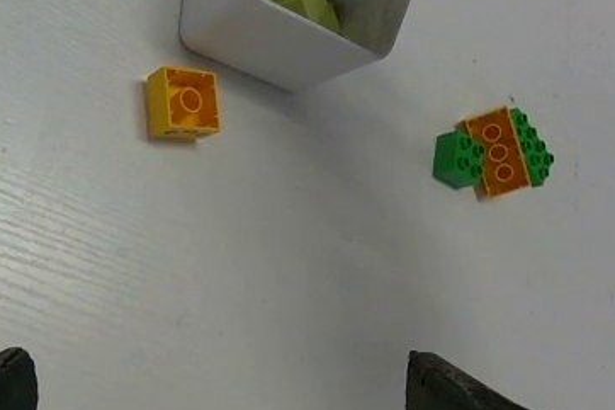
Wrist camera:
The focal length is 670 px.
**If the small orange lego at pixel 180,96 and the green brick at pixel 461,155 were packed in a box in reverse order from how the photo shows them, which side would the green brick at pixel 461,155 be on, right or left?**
Left

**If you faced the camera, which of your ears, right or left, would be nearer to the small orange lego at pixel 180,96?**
Right

